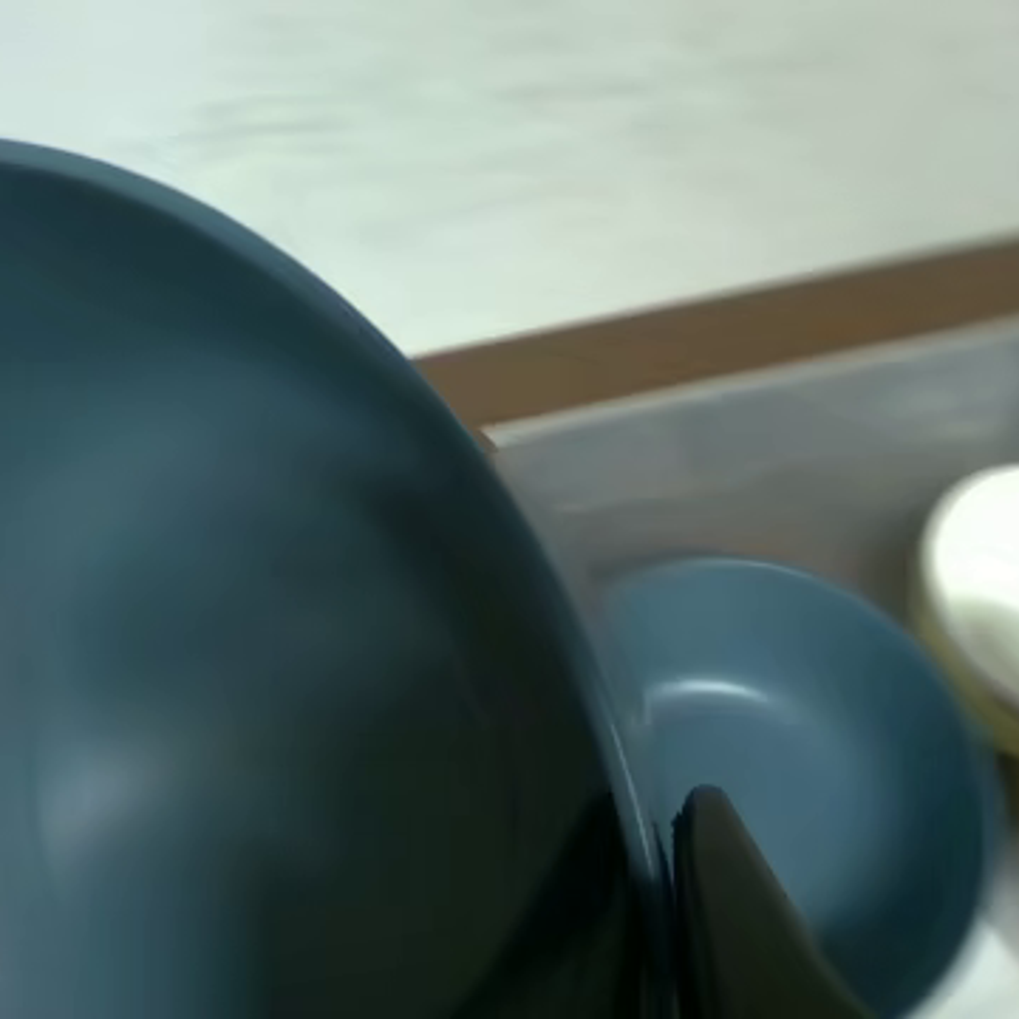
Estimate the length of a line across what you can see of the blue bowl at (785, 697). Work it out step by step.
Physical size ≈ 15.3 cm
Edges: (619, 583), (981, 904)
Size in the image = sqrt((981 - 619)^2 + (904 - 583)^2) = 484 px
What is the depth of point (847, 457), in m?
0.36
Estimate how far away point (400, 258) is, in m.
0.45
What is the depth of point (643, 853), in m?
0.08
